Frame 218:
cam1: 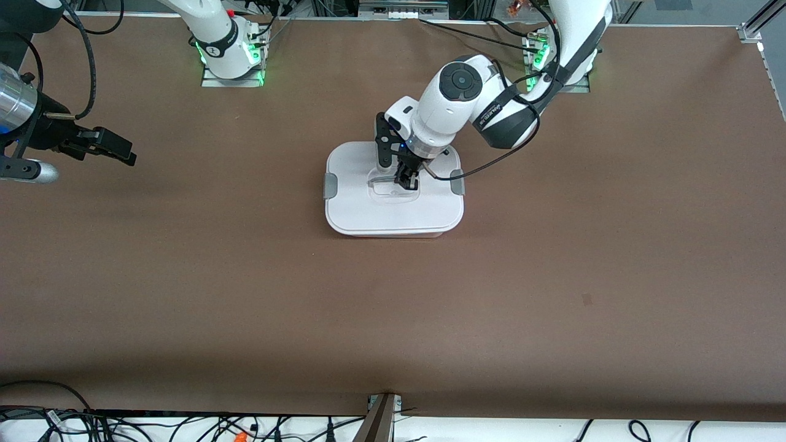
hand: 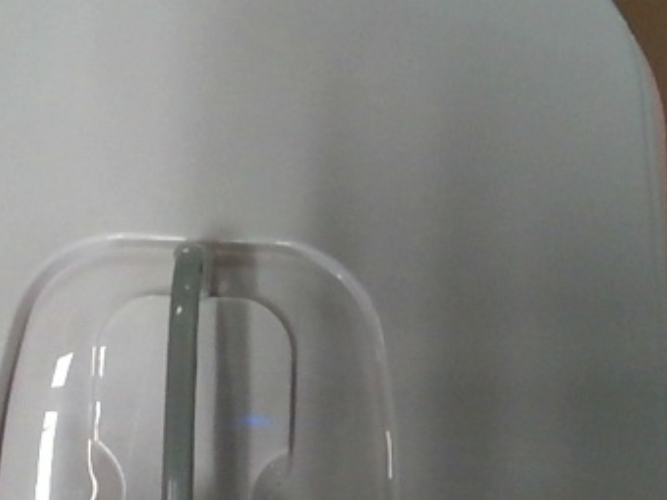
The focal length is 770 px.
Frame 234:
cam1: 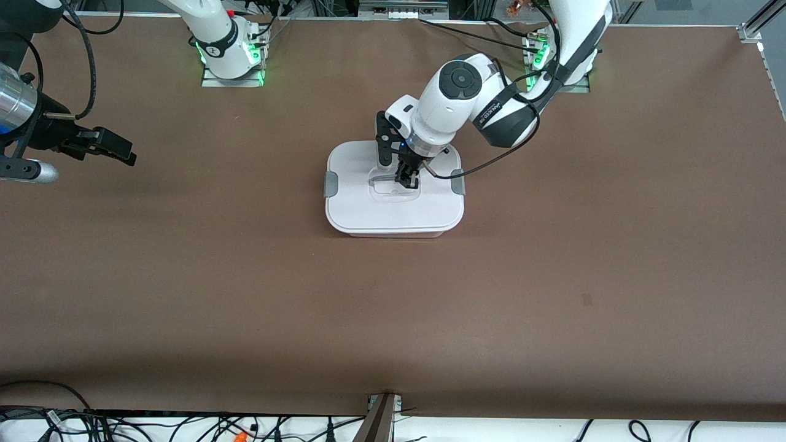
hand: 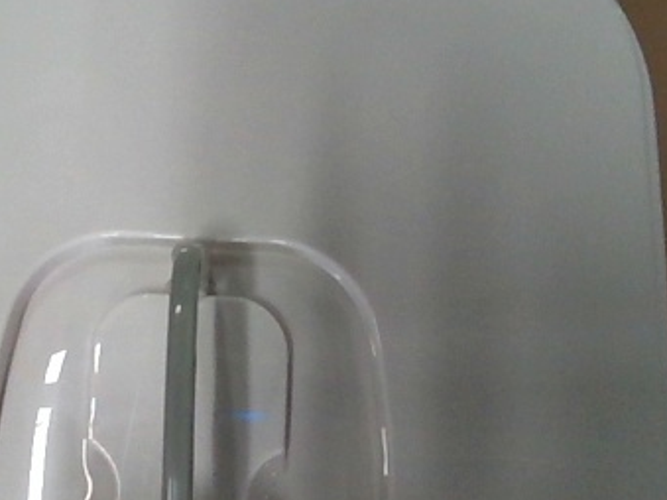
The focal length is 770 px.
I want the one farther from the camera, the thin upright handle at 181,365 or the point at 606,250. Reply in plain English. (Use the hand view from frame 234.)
Between the thin upright handle at 181,365 and the point at 606,250, the greater distance from the camera belongs to the point at 606,250.
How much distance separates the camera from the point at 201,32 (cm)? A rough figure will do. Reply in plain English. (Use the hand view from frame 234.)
The depth of the point at 201,32 is 21 centimetres.
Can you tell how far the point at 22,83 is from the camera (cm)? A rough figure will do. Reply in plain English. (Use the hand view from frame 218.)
The range from the camera to the point at 22,83 is 20 centimetres.
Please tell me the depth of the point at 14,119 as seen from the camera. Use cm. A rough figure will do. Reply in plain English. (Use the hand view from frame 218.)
The camera sees the point at 14,119 at a depth of 19 centimetres.
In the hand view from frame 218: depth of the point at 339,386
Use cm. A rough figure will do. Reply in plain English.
Measured from the camera, the point at 339,386 is 19 centimetres away.
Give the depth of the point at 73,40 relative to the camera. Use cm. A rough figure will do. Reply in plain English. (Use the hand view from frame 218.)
The image puts the point at 73,40 at a depth of 20 centimetres.
